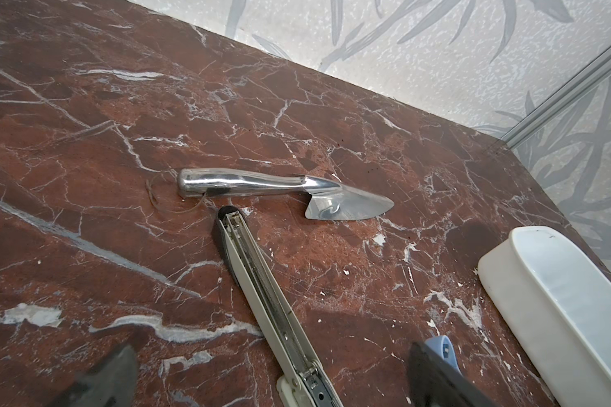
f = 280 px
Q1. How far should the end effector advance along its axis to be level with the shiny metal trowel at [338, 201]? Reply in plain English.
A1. About 0.235 m.

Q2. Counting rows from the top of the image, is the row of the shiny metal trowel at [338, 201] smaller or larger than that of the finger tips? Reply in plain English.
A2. The row number is smaller for the shiny metal trowel at [338, 201].

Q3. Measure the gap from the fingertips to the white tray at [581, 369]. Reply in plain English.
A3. That's about 0.385 m.

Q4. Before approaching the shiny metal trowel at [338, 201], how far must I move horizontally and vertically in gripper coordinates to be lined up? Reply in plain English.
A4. The gripper should go 0.086 m to the right and 0.062 m down.

